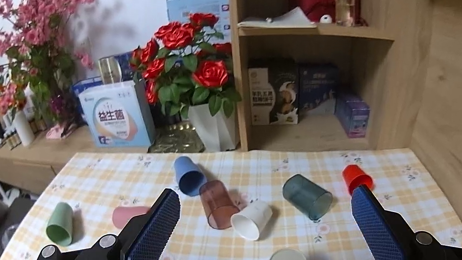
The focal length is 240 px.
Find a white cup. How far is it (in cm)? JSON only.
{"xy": [249, 221], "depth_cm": 43.8}
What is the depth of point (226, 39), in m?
0.79
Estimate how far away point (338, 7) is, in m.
0.58
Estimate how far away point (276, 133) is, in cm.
82.7
